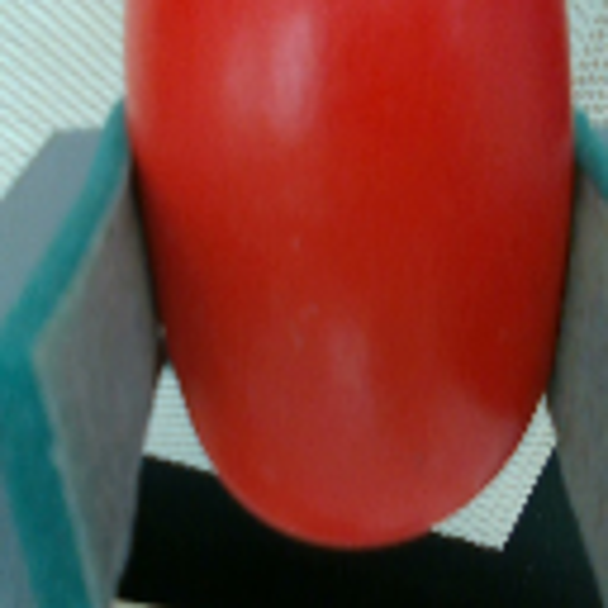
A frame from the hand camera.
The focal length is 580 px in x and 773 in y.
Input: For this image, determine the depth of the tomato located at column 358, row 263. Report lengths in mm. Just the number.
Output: 62
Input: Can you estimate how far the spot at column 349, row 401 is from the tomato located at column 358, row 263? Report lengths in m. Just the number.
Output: 0.013
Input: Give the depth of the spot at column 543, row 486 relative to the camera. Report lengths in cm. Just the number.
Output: 16.2
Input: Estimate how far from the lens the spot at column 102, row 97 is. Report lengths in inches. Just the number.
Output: 4.7
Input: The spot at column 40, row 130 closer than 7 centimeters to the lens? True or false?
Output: False
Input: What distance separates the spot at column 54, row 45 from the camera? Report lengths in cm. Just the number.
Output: 11.4
